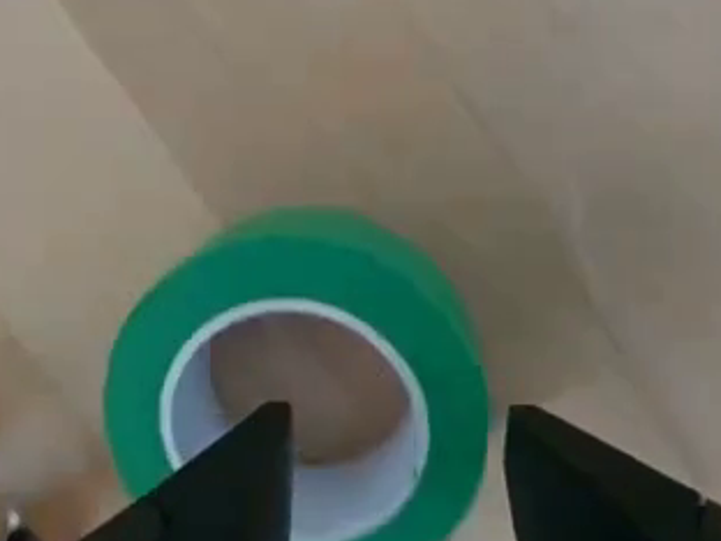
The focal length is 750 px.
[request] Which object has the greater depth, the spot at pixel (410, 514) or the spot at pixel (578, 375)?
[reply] the spot at pixel (578, 375)
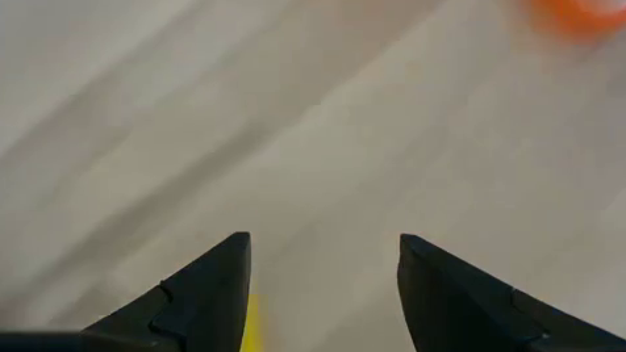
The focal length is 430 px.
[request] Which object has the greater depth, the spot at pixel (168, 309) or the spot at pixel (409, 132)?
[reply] the spot at pixel (409, 132)
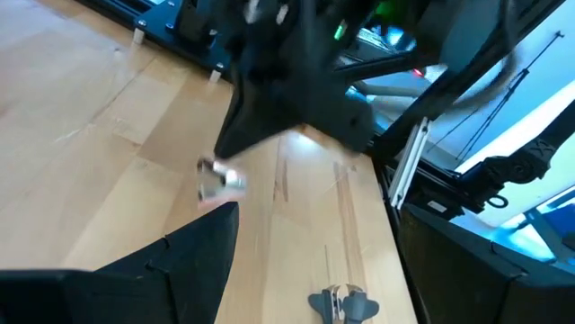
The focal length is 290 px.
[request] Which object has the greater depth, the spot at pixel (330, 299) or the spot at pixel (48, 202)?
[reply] the spot at pixel (330, 299)
